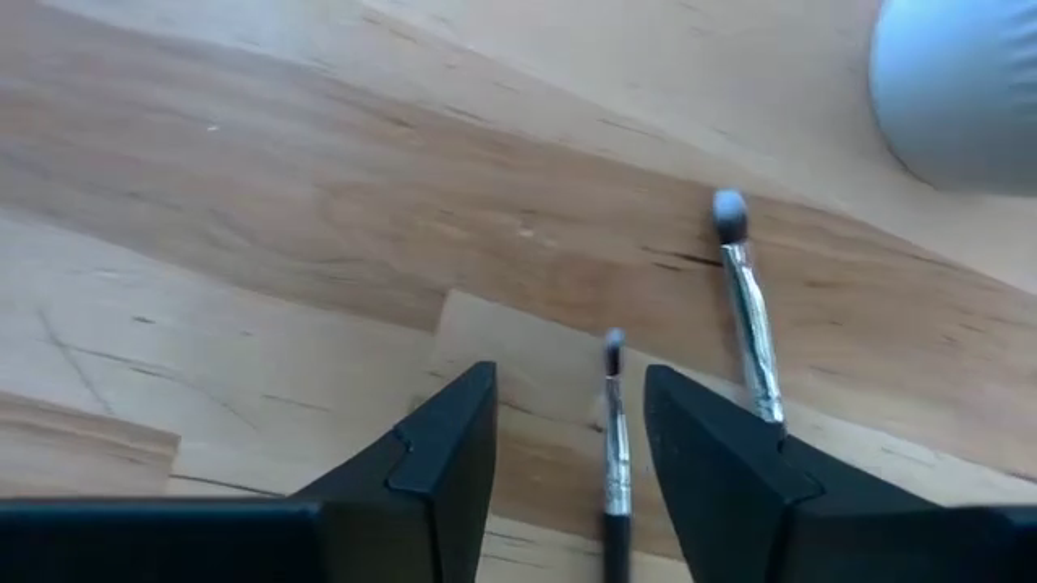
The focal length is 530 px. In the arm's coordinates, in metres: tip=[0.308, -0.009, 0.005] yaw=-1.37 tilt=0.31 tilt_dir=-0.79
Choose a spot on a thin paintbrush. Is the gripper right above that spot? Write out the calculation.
Thin paintbrush: pixel (613, 425)
Where the gripper would land: (565, 383)
Gap right in the image ≈ 0.011 m
Gap up in the image ≈ -0.010 m
Image right, in the arm's axes = (cos(yaw), sin(yaw)) = (cos(-1.37), sin(-1.37)) = (0.199, -0.980)
Image up, in the arm's axes = (-sin(yaw), cos(yaw)) = (0.980, 0.199)
Move = gap right × image right + gap up × image up = 0.011 × (0.199, -0.980) + (-0.010) × (0.980, 0.199) = (-0.008, -0.013) m
New position = tip + move = (0.308, -0.009) + (-0.008, -0.013) = (0.300, -0.022) m
Length of the move = √((-0.008)² + (-0.013)²) = 0.015 m
Lined up (within 0.02 m)? 0.015 < 0.02, so yes
